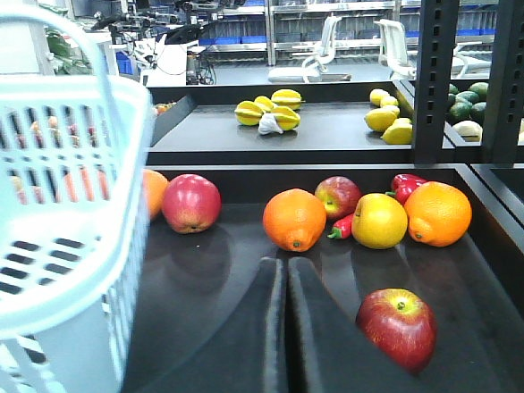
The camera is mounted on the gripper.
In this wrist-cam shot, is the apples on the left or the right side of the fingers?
Right
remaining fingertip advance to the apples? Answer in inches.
9.2 inches
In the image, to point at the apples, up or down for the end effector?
Down
